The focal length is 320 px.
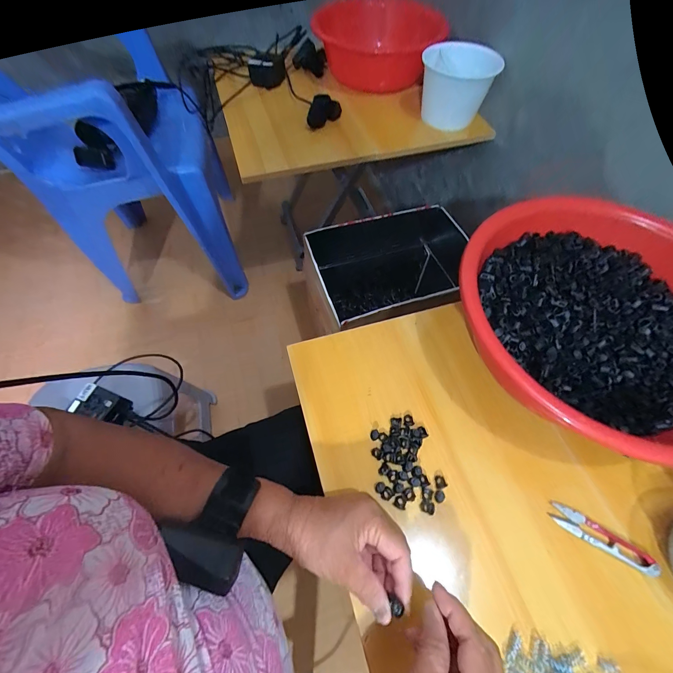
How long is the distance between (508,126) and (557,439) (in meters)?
0.725

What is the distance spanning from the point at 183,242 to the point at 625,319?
106.5 centimetres

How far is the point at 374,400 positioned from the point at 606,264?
36.4 centimetres

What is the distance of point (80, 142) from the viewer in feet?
2.408

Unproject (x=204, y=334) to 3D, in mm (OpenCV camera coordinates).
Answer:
(-415, -6, 994)

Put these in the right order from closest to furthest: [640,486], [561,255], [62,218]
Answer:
[640,486], [561,255], [62,218]

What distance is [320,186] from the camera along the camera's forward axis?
1.013 meters

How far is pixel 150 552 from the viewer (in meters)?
0.208

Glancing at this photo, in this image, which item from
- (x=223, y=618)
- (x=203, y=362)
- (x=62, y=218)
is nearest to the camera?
(x=223, y=618)

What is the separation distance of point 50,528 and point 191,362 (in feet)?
2.820

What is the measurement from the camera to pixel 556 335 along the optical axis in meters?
0.411

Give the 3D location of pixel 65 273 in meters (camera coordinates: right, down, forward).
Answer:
(-0.931, -0.215, 1.084)

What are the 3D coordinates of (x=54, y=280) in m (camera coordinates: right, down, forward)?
(-0.976, -0.194, 1.094)

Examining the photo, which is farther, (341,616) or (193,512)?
(341,616)

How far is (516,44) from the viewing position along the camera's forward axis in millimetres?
630

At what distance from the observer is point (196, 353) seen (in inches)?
39.03

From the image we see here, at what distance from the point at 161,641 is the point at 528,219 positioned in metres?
0.564

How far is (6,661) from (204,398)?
2.604ft

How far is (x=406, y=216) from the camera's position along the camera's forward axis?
0.831 m

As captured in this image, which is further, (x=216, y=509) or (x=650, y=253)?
(x=650, y=253)

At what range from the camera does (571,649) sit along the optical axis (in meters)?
0.292

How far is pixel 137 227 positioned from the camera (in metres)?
1.016

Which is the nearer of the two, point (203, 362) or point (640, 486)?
point (640, 486)
